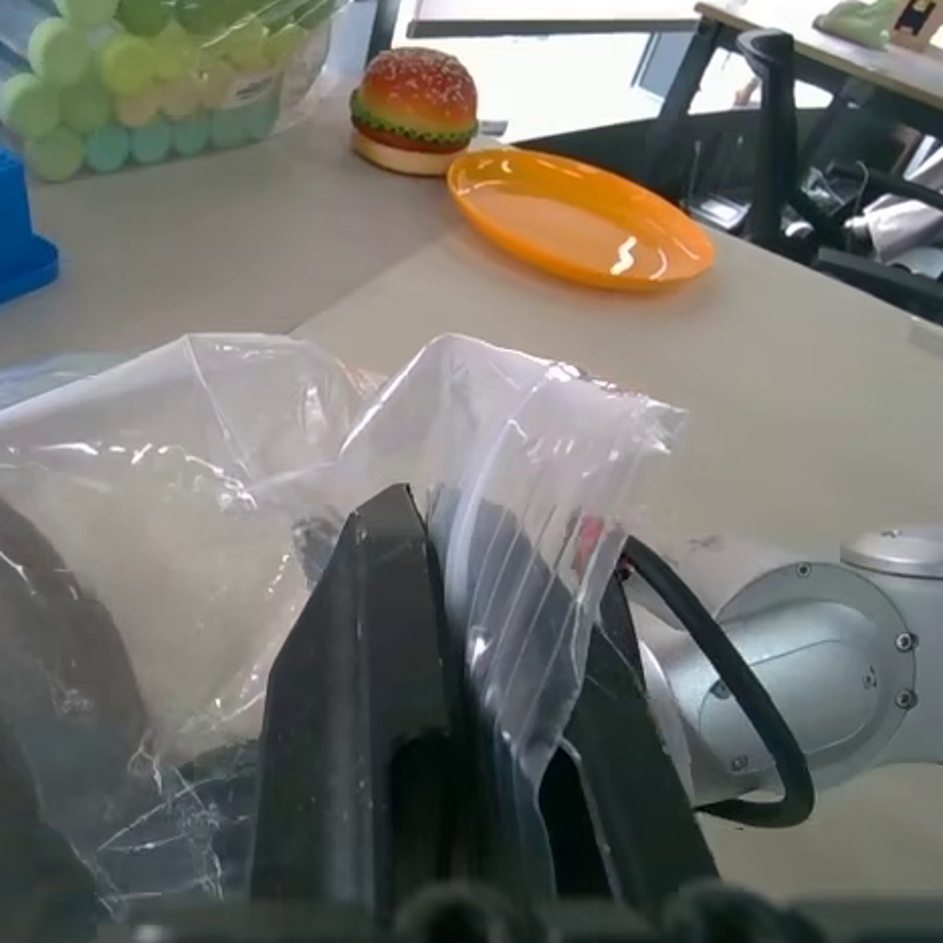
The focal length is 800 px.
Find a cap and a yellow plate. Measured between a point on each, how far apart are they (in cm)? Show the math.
Cap: at (57, 47), depth ≈ 40.7 cm
Yellow plate: at (572, 219), depth ≈ 56.7 cm
Gap in the image plane ≈ 31.1 cm
Depth gap = 56.7 - 40.7 = 16.0 cm
Total distance = √(gap in the image plane² + depth gap²) = √(31.1² + 16.0²) = 35.0 cm
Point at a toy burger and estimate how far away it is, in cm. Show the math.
Location: (416, 97)
Edge pixels: (413, 47), (413, 174)
Size in pixels = 174 - 47 = 127 px
Real size ≈ 8.9 cm
Depth = focal length · real size / size in pixels = 800 · 8.9 / 127 = 56.1 cm
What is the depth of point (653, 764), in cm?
6.0
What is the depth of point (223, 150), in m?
0.551
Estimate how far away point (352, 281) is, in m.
0.451
